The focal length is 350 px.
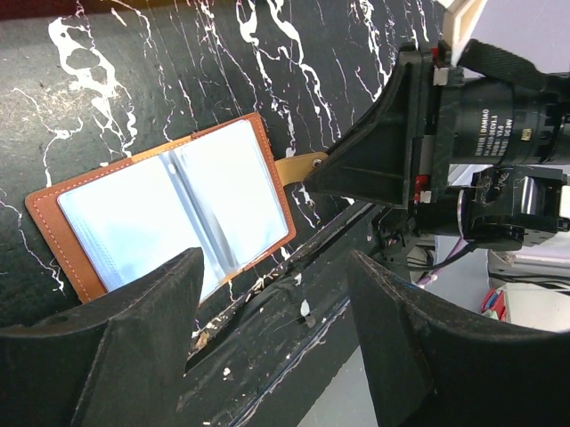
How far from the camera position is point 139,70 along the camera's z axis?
8.24 inches

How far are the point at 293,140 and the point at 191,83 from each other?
0.101m

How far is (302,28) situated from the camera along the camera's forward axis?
1.003ft

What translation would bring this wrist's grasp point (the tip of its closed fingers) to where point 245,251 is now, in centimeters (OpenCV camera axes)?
(-2.2, 0.7, 10.2)

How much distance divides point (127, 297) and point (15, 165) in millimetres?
128

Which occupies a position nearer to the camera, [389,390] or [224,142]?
[389,390]

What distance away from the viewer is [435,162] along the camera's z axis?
217mm

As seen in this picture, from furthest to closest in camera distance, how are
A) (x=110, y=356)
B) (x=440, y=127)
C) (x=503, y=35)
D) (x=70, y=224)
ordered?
(x=503, y=35), (x=440, y=127), (x=70, y=224), (x=110, y=356)

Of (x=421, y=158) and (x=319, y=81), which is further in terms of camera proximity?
(x=319, y=81)

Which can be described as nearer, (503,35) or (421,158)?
(421,158)

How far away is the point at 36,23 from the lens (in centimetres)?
17.4

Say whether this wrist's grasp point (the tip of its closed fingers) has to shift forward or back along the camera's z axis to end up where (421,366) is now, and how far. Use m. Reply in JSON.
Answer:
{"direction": "back", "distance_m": 0.076}

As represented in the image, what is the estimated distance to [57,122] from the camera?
0.592 feet

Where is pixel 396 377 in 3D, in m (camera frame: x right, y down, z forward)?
(0.030, 0.041, 0.088)

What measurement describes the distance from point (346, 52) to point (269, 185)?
0.604 feet

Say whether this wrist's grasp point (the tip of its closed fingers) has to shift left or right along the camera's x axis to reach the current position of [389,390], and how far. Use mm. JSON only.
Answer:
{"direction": "right", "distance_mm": 32}

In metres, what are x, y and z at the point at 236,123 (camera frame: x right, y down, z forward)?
(-0.029, -0.065, 0.243)

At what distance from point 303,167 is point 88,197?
0.520 ft

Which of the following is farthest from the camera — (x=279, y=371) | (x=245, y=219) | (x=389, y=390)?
(x=279, y=371)

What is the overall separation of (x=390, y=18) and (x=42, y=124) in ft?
1.286

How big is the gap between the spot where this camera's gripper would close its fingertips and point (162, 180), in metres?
0.100

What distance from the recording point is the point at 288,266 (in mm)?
301

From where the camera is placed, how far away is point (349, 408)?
362 mm

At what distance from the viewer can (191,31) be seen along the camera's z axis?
233 mm

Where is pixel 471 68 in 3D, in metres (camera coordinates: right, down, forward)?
(0.111, -0.085, 0.197)

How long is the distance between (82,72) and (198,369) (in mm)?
201

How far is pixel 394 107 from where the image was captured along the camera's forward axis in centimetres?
21.4
